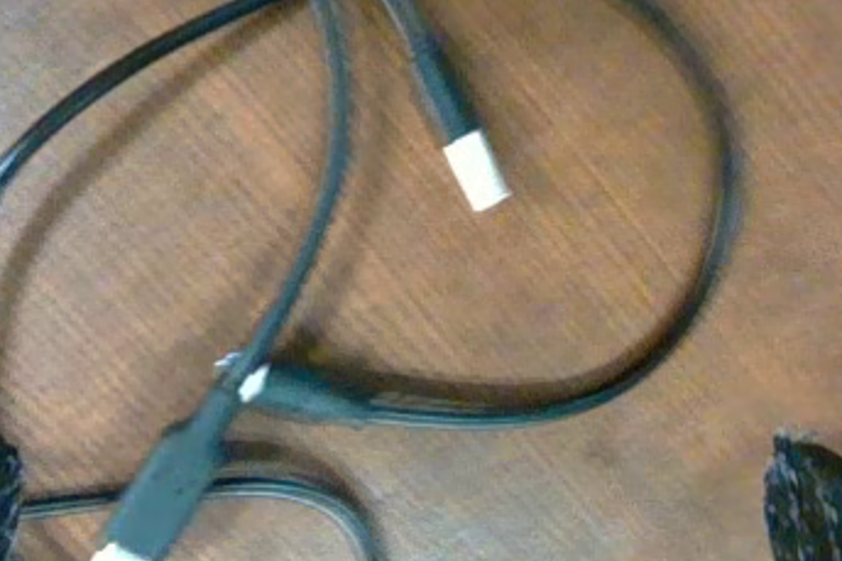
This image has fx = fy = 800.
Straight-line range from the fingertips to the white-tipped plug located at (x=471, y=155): 0.07 meters.
